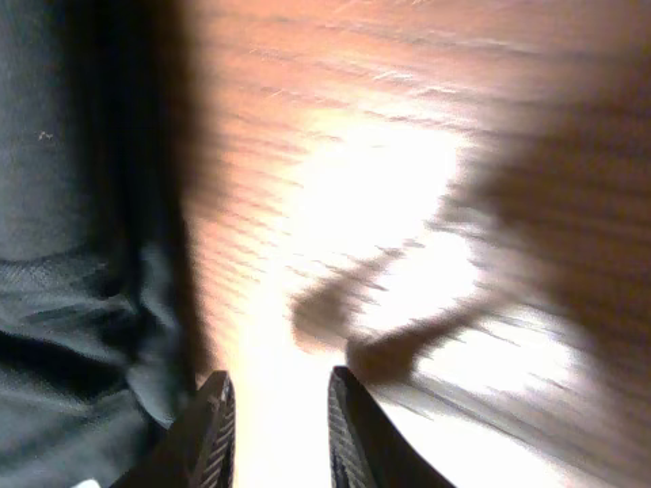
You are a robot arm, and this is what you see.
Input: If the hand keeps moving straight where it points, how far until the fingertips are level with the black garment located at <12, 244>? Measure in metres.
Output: 0.018 metres
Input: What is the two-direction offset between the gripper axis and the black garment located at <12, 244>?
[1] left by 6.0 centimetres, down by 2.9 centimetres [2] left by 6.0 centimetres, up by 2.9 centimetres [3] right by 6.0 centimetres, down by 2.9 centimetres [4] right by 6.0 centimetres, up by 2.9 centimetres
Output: 2
